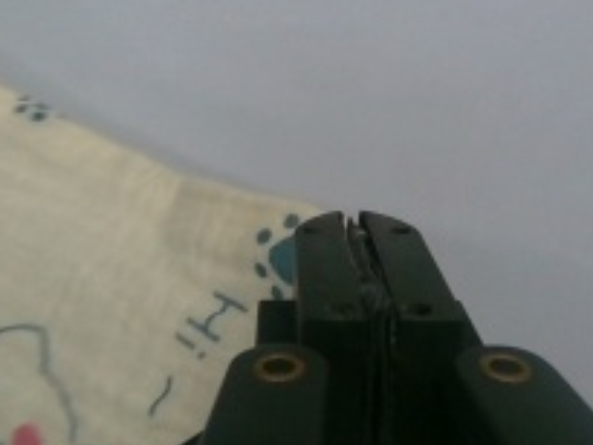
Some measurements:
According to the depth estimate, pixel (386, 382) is 8.0 centimetres from the camera.
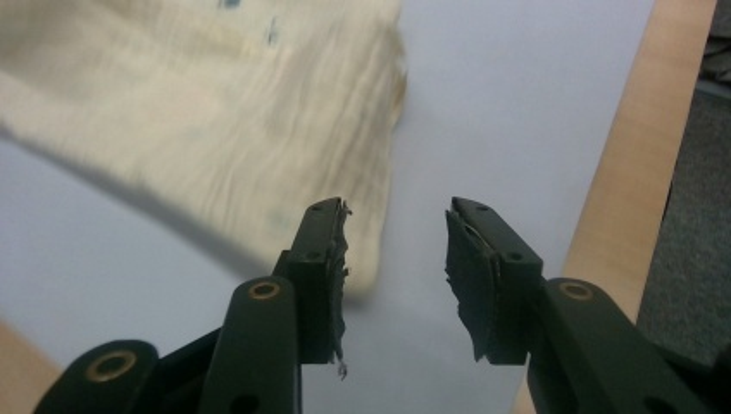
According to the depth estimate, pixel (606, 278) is 17.6 centimetres from the camera.
